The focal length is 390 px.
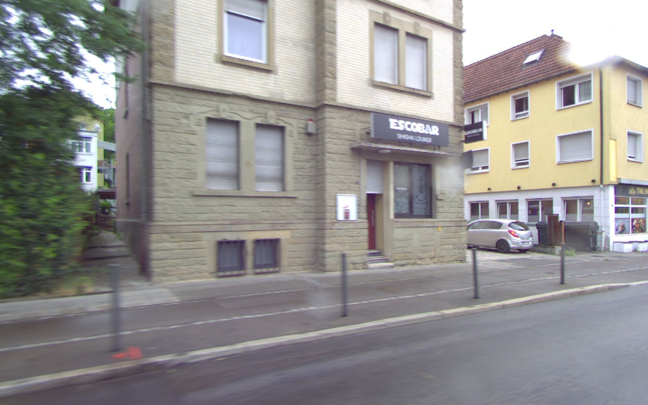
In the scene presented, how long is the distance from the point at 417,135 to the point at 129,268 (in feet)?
29.2

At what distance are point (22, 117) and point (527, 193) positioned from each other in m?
23.2

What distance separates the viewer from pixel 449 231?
13412 millimetres

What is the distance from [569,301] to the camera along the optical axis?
733 cm

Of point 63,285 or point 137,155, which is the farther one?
point 137,155

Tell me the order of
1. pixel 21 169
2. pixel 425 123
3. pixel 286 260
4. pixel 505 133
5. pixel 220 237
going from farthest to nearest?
1. pixel 505 133
2. pixel 425 123
3. pixel 286 260
4. pixel 220 237
5. pixel 21 169

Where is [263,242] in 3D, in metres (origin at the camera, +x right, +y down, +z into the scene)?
(-1.63, 1.05, 10.66)

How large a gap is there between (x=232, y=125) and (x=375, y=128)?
3.98 m

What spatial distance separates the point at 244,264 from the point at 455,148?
8.22 m

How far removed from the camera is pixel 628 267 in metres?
12.2

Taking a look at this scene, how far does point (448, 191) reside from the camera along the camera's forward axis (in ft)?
44.3

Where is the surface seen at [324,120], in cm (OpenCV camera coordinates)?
(1, -217, 1098)

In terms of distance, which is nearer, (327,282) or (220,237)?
(327,282)

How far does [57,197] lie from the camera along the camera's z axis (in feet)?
25.4

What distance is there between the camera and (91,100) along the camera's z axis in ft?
32.6

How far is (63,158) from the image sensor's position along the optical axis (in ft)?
26.3

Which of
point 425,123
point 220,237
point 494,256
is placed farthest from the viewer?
point 494,256

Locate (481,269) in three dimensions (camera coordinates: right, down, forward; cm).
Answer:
(455, 185, 1124)

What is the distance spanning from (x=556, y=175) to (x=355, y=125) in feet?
49.8

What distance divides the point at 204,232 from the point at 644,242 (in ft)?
76.1

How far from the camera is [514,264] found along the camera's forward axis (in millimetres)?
12557

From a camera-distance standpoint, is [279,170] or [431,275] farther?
[279,170]

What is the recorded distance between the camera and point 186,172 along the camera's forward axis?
374 inches
